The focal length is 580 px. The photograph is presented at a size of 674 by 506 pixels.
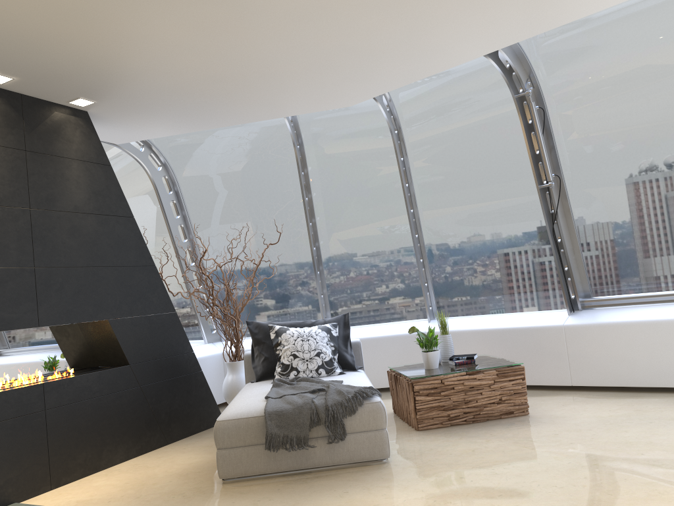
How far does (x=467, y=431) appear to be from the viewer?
4.49m

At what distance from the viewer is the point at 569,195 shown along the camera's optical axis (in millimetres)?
5668

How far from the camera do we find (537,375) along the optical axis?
571 cm

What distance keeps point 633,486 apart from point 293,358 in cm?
283

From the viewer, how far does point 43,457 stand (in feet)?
13.5

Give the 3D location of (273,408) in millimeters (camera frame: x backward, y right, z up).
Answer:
(-3870, -421, -1032)

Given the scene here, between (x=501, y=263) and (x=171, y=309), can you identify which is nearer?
(x=171, y=309)

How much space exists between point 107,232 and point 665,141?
483cm

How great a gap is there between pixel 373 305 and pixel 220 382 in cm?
203

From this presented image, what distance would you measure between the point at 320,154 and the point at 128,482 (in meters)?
3.99

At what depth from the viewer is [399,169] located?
639cm

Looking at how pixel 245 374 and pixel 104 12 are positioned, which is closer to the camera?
pixel 104 12

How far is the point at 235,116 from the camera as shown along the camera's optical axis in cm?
545

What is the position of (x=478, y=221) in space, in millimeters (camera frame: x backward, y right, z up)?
(-6325, 1530, 339)

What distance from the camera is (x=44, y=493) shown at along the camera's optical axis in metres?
4.09

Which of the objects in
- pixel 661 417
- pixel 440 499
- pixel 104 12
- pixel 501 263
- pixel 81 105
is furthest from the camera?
pixel 501 263

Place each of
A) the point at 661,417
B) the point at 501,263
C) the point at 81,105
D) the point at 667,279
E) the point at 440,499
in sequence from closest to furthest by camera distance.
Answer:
1. the point at 440,499
2. the point at 661,417
3. the point at 81,105
4. the point at 667,279
5. the point at 501,263

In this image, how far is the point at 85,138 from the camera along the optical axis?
482cm

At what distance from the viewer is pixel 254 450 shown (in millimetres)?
3843

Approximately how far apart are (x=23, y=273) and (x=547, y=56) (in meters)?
4.69

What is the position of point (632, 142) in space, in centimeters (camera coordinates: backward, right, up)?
(-520, 263, 98)

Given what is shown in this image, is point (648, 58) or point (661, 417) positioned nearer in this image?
point (661, 417)

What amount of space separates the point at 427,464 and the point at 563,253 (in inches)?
115
